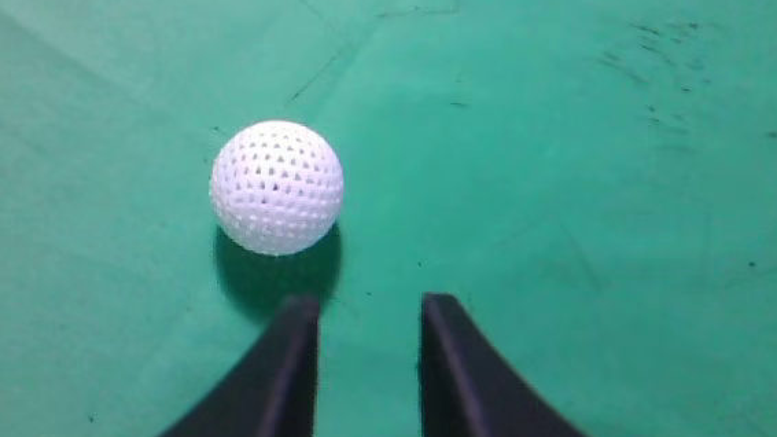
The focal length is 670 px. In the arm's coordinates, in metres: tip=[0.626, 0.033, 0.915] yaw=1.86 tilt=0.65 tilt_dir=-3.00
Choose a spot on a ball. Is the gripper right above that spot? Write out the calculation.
Ball: at (277, 175)
Going straight down, the gripper lands at: (335, 354)
Error right in the picture: about -0.020 m
Error up in the picture: about 0.047 m
Picture right, in the arm's axes = (cos(yaw), sin(yaw)) = (cos(1.86), sin(1.86)) = (-0.285, 0.958)
Picture up, in the arm's axes = (-sin(yaw), cos(yaw)) = (-0.958, -0.285)
Move = error right * picture right + error up * picture up = -0.020 * (-0.285, 0.958) + 0.047 * (-0.958, -0.285) = (-0.039, -0.033) m
New position = tip + move = (0.626, 0.033) + (-0.039, -0.033) = (0.587, 0.000) m
Distance to move = sqrt((-0.039)^2 + (-0.033)^2) = 0.051 m
Lined up (within 0.02 m)? 0.051 >= 0.02, so no
